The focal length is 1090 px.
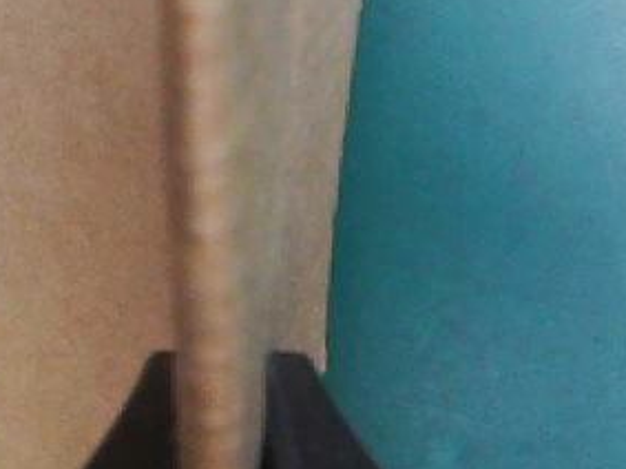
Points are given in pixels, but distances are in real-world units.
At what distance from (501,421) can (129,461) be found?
0.385ft

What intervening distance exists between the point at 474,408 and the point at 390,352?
17mm

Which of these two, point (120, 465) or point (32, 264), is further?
point (32, 264)

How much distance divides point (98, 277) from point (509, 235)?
2.91 inches

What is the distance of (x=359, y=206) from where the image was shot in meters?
0.195

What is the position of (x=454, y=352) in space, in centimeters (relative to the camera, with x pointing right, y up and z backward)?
(2.5, -2.1, -19.8)

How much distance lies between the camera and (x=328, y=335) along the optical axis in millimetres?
201

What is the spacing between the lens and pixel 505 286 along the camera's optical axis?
0.194 metres

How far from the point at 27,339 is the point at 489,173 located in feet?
0.299

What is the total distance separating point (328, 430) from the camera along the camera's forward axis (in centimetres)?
10.1

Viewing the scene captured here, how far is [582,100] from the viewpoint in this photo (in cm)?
18.5

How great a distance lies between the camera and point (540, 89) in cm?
18.6

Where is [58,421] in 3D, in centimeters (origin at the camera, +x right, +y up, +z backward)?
(-4.9, -3.6, -21.0)

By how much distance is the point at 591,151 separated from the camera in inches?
7.36

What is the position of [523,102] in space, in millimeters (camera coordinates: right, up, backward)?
(35, 22, -187)

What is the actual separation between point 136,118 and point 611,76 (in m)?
0.080

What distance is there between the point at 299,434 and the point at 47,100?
0.361 feet

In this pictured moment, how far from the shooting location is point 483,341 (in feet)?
0.646

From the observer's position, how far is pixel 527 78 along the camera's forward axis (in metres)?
0.185
